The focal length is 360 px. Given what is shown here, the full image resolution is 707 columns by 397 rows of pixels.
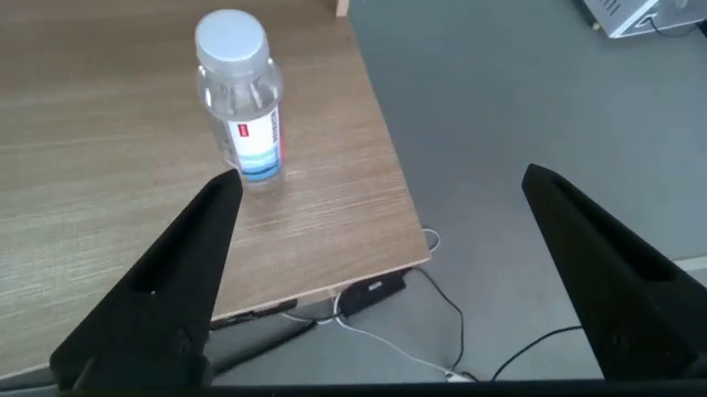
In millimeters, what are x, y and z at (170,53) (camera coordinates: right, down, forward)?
(-203, -160, 398)

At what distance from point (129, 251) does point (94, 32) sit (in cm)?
24.7

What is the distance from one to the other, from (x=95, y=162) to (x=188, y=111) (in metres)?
0.101

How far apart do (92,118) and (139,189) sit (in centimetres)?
9.1

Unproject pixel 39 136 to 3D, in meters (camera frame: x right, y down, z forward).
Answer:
(-0.303, -0.059, 0.344)

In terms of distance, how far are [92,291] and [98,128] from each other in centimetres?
16.1

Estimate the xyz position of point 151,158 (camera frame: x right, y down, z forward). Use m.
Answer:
(-0.202, -0.039, 0.360)

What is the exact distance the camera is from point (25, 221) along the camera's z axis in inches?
12.60

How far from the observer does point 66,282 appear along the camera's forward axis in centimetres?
31.2

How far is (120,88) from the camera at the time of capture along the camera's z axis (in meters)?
0.375

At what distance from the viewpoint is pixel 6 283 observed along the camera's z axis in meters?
0.303

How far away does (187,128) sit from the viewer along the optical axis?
37.7 cm

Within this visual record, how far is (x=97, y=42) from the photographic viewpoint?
0.383m

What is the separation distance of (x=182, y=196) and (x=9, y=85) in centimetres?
20.3

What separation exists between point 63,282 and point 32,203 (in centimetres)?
8.1

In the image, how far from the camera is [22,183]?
329 mm

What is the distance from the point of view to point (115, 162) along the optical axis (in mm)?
352

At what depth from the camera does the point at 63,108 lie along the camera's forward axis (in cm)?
35.6
